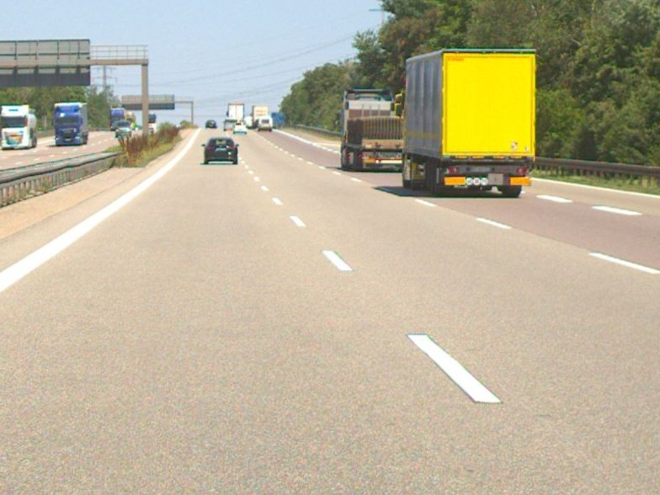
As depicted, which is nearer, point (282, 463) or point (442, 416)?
point (282, 463)

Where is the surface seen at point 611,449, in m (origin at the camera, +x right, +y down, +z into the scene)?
(1.41, 1.01, 14.57)

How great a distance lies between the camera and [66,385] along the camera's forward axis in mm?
17901

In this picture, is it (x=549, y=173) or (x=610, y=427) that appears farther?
(x=549, y=173)

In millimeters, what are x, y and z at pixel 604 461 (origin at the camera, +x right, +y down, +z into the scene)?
(1343, 1038, 14162)

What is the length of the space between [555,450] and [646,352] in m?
6.93

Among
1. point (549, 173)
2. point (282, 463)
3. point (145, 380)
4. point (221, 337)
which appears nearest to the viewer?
point (282, 463)

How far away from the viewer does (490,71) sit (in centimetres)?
7795

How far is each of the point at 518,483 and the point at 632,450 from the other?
5.30ft

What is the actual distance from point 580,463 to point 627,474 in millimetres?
447

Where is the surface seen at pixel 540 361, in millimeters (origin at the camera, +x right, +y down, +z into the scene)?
(1492, 804, 20534)

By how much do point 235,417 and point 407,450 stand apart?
186 cm

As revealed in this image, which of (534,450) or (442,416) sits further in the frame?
(442,416)

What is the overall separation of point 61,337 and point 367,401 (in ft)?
18.9

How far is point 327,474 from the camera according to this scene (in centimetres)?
1334

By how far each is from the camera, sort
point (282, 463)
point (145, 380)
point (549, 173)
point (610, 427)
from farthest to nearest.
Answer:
point (549, 173) > point (145, 380) > point (610, 427) > point (282, 463)

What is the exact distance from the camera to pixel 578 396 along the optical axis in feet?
58.2

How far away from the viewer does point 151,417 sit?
15.9 m

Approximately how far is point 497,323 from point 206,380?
6.45 m

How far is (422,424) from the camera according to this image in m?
15.8

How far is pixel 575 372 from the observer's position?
19.5 m

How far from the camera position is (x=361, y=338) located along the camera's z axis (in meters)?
22.6

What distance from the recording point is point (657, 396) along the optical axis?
1787 cm
